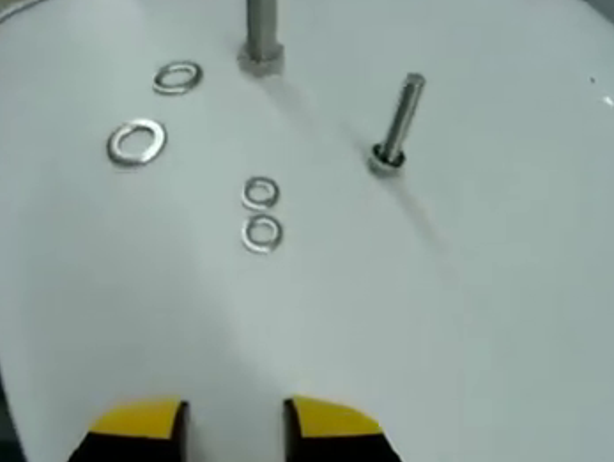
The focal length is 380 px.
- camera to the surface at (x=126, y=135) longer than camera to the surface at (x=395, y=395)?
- yep
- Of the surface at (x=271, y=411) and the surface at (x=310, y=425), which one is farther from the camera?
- the surface at (x=271, y=411)
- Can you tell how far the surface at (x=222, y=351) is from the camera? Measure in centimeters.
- about 14.3 cm
